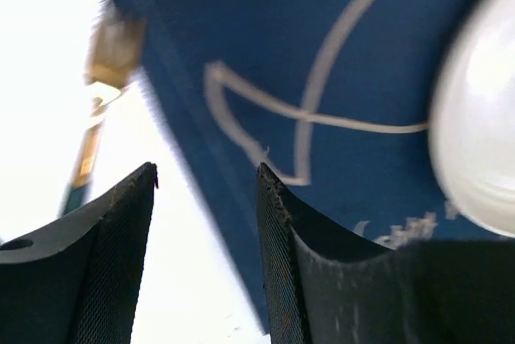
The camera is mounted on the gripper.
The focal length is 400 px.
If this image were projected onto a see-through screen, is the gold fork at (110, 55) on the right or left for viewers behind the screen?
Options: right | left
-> right
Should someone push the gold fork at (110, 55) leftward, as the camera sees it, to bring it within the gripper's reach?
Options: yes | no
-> no
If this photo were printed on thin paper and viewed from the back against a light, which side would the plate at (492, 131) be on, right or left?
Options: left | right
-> left
